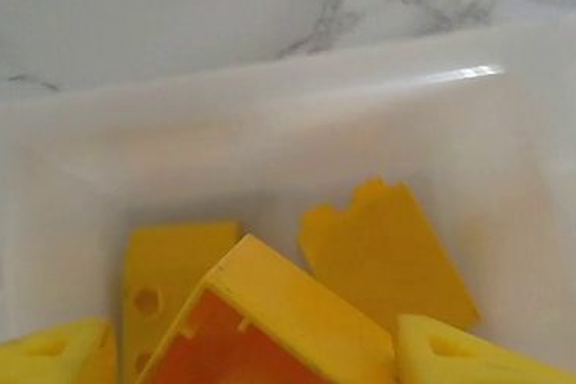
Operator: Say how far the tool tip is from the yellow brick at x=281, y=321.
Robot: 12 millimeters.
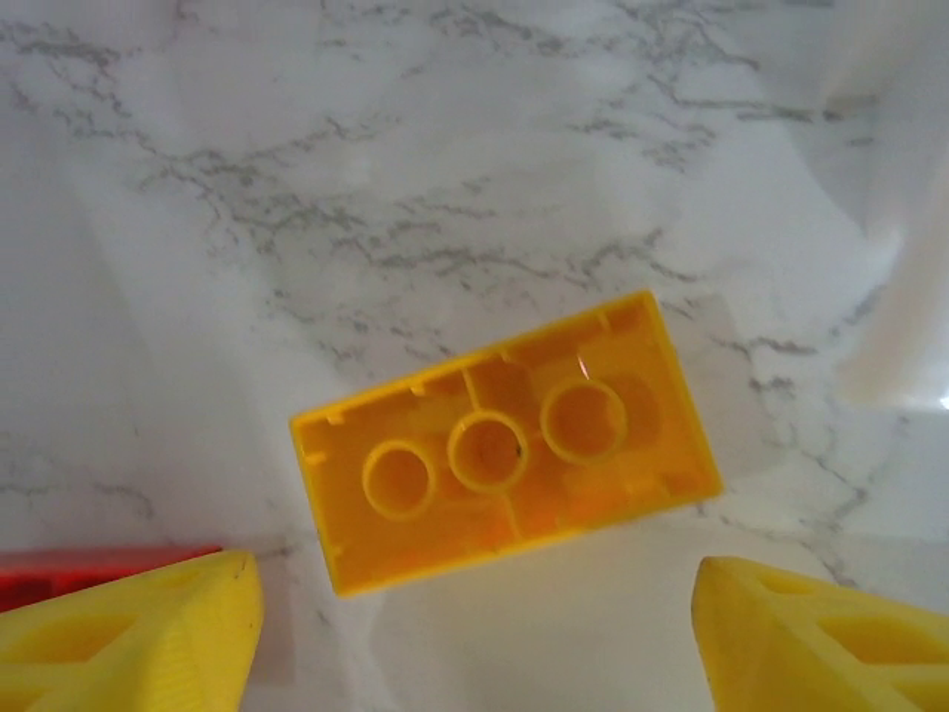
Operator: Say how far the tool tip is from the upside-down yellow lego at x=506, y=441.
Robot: 24 millimeters.
